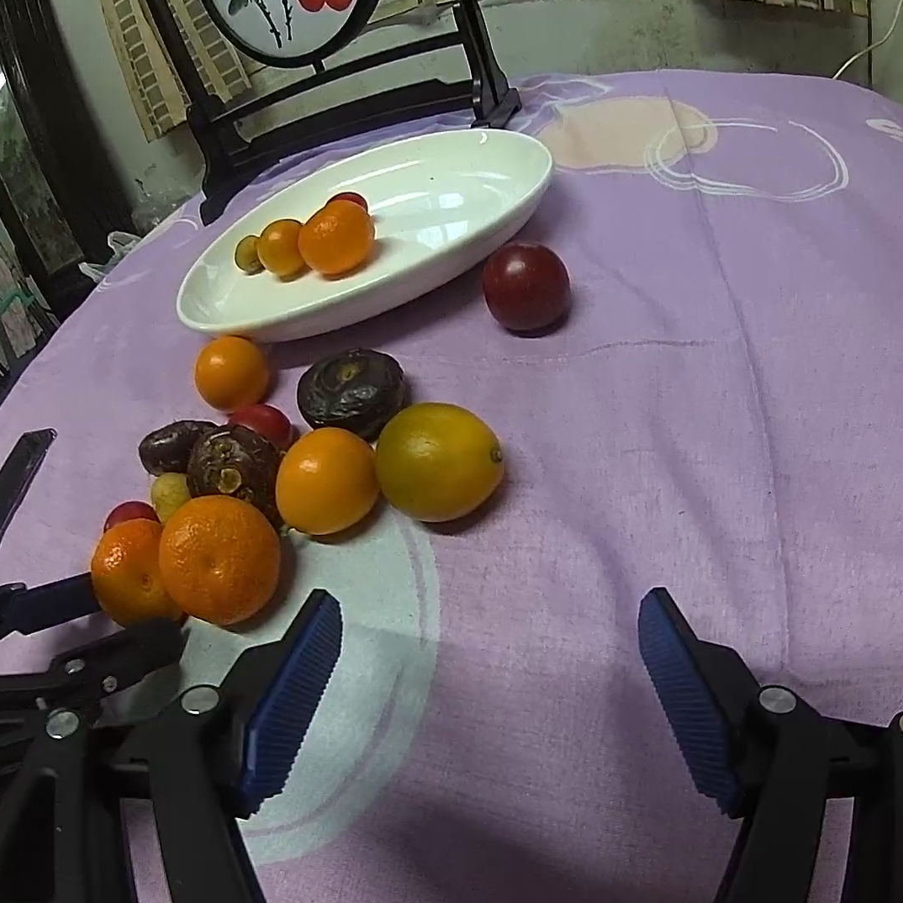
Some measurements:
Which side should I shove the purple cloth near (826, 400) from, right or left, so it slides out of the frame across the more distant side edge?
right
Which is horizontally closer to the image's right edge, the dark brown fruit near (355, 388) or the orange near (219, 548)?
the dark brown fruit
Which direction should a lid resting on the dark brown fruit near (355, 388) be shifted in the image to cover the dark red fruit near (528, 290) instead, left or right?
right
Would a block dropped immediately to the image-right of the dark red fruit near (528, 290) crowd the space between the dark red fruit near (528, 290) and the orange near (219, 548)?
no
